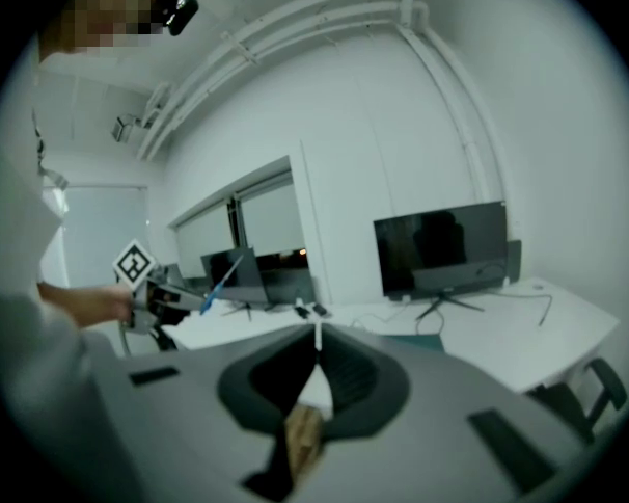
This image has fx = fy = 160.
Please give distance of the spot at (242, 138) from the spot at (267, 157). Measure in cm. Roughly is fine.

43 cm.

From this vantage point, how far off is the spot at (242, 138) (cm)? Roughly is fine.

113 cm.

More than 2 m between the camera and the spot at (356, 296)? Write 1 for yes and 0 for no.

0

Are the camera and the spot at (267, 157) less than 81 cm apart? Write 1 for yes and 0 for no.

0

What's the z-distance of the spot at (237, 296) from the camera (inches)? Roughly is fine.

40 in.

